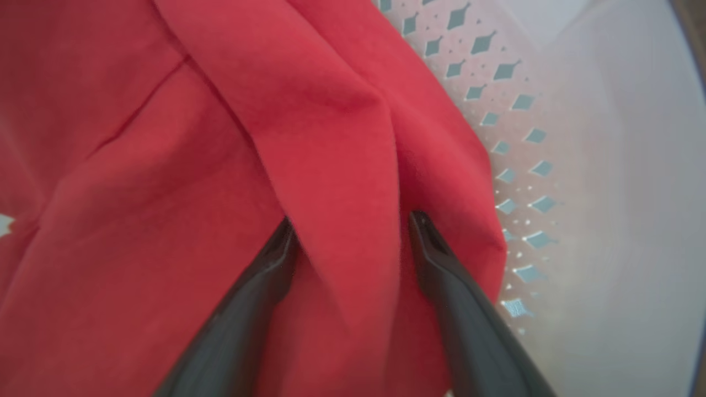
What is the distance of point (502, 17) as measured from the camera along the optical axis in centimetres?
8.9

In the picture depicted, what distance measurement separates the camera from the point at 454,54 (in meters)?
0.108

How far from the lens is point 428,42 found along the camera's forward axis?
11.1cm

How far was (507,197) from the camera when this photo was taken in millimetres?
107

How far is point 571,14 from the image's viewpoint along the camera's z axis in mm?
77

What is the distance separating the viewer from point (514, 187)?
0.348 ft

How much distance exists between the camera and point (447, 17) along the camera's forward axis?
9.9cm
